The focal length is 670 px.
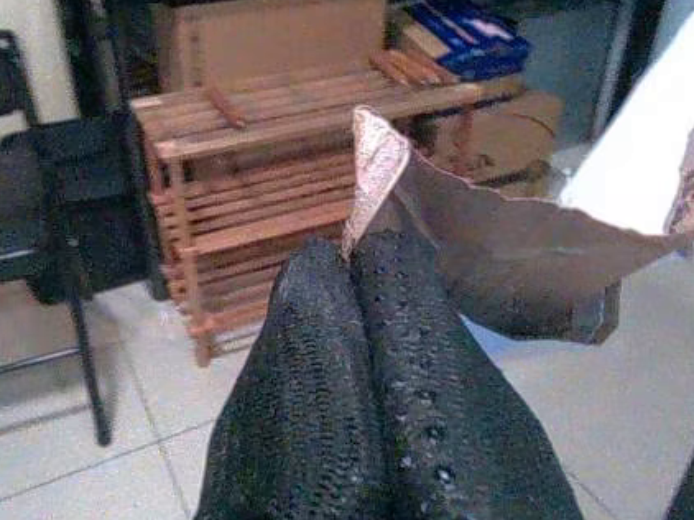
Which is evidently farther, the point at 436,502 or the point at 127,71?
the point at 127,71

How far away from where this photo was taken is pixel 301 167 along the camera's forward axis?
129.1 cm

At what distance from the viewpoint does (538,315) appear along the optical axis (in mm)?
134

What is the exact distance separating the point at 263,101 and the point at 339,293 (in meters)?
1.101

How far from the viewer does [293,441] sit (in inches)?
2.42

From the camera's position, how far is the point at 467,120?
1.188 meters

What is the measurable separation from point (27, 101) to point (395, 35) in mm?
814

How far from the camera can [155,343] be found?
1.232 m

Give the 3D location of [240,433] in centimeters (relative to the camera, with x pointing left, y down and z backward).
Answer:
(1.1, 1.7, -6.7)

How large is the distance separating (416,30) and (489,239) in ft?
4.399

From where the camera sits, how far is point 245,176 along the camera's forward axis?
4.113ft

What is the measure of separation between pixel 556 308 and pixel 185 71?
112.8 cm

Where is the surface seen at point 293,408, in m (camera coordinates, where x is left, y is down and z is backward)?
(0.005, 0.014, -0.064)

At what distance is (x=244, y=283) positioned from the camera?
1311 mm

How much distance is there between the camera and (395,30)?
4.555 feet

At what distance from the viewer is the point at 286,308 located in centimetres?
7.5

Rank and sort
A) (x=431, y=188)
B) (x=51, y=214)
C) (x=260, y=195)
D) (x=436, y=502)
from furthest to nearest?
(x=260, y=195)
(x=51, y=214)
(x=431, y=188)
(x=436, y=502)

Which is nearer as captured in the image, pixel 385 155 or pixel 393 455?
pixel 393 455

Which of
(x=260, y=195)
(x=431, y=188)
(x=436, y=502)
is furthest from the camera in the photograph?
(x=260, y=195)

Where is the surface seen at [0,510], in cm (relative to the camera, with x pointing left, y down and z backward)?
(50.8, 36.8, -96.0)

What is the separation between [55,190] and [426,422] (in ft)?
3.177

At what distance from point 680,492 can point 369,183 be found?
0.678m

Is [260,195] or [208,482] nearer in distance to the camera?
[208,482]
